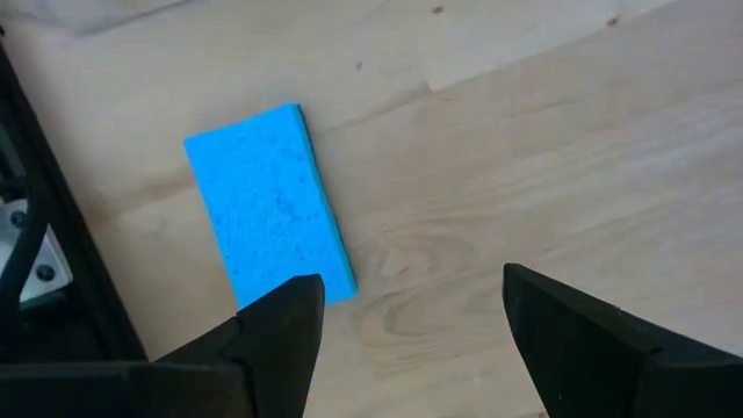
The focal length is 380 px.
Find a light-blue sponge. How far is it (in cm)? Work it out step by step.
Pixel: (251, 158)
Edges: (216, 234), (326, 198)
Apparent size = √((326 - 216)² + (234 - 198)²) = 116 px
Real size ≈ 6.3 cm
Distance from the camera = focal length · real size / apparent size = 380 · 6.3 / 116 = 20.6 cm
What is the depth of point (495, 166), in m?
0.193
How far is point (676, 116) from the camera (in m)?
0.180
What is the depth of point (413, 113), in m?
0.192
